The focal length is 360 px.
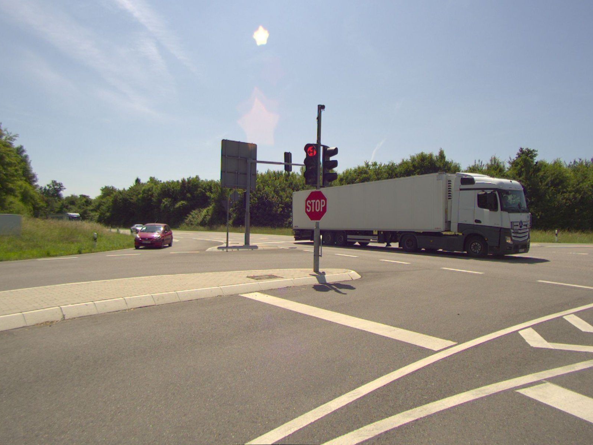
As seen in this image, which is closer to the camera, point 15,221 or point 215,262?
point 215,262

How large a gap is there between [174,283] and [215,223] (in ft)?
201

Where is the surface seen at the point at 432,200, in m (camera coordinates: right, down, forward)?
(6.94, -1.07, 19.10)

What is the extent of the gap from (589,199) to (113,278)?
54853 mm

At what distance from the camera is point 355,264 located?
1325 centimetres

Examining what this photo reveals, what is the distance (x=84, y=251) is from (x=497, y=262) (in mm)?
18190

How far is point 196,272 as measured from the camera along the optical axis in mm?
9271

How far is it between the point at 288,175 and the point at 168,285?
58.9m

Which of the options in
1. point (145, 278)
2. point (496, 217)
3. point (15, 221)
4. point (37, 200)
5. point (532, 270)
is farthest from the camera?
point (37, 200)

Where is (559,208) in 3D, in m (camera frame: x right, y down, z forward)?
(32.35, -1.61, 46.59)

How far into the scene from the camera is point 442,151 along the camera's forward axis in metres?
59.7

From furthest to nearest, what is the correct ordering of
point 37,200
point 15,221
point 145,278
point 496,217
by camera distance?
point 37,200 → point 15,221 → point 496,217 → point 145,278

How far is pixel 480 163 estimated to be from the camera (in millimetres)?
57932

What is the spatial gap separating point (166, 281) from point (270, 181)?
192 feet

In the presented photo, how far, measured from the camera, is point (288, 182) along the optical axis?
215ft

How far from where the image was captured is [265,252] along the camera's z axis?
1693 centimetres

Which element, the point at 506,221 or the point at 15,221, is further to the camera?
the point at 15,221

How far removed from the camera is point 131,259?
13.4m

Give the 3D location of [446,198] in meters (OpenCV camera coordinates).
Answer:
(7.40, -1.15, 18.49)

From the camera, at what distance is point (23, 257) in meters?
14.4

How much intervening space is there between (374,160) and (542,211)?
84.5ft

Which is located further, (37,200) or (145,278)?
(37,200)

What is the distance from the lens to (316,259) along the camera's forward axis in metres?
14.5
